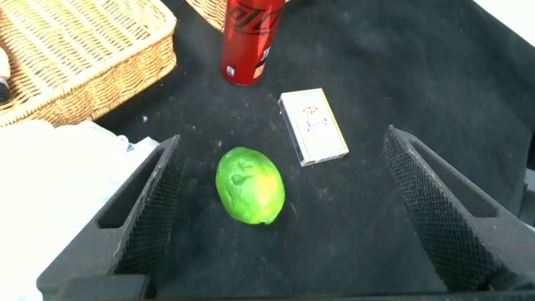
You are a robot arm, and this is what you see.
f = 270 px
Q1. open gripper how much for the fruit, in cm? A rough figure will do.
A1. 6 cm

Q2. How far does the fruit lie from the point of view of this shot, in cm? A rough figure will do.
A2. 25 cm

